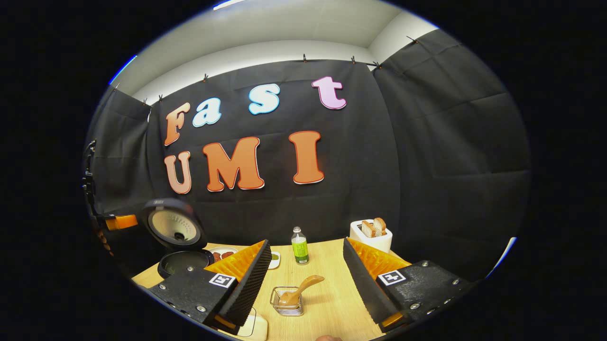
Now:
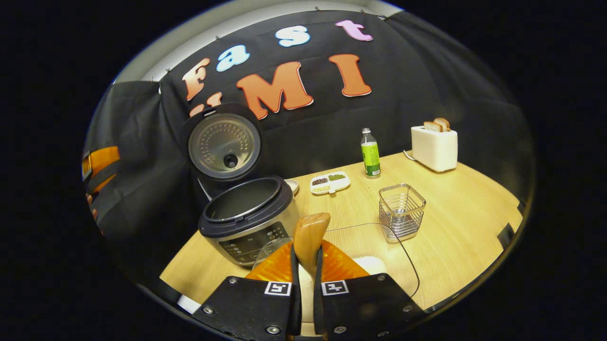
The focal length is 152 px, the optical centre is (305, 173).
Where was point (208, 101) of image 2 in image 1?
[179, 156]
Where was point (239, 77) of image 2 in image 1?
[206, 141]
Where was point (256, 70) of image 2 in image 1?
[221, 138]
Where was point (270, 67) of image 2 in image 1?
[233, 138]
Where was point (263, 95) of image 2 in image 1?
[222, 169]
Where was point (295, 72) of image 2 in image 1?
[253, 150]
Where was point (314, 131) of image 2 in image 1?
[260, 212]
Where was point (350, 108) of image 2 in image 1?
[297, 195]
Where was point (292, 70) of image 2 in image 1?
[250, 147]
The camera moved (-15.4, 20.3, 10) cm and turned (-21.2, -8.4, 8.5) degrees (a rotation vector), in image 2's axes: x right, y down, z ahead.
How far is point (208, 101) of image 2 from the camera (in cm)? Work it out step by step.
In image 1: (179, 156)
Lens distortion: too large to triangulate
Estimated depth: about 67.6 cm
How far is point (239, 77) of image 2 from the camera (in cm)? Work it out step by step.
In image 1: (206, 141)
Lens distortion: too large to triangulate
Estimated depth: about 61.7 cm
